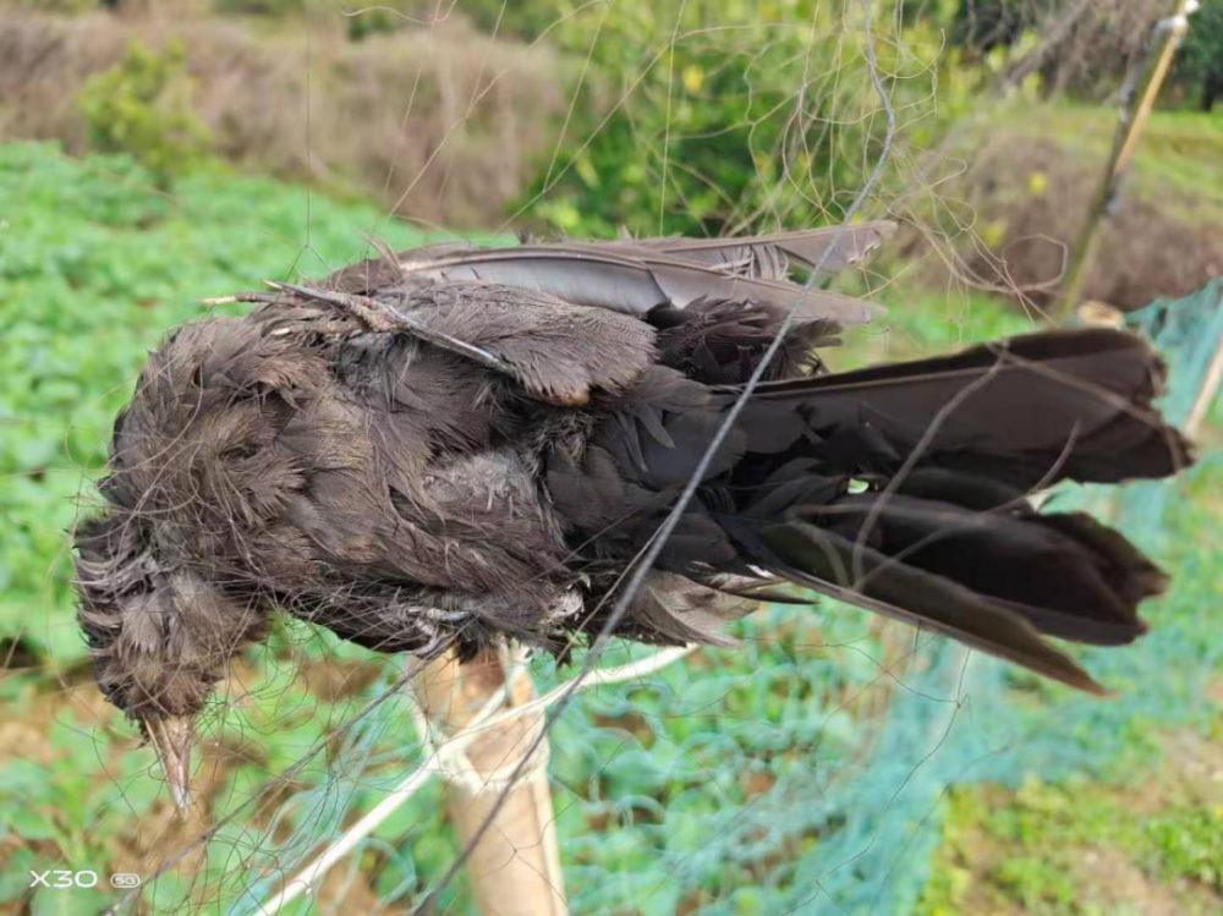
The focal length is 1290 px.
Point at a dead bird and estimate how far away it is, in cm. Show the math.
Position in the image: (590, 454)
Endpoints: (102, 488), (1180, 445)
Span in the image = √((1180 - 102)² + (488 - 445)²) = 1079 px
Real span ≈ 25.0 cm
Distance from the camera = focal length · real span / span in the image = 1290 · 25.0 / 1079 = 29.9 cm
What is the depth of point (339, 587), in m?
0.305
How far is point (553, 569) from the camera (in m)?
0.293
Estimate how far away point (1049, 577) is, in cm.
22.1
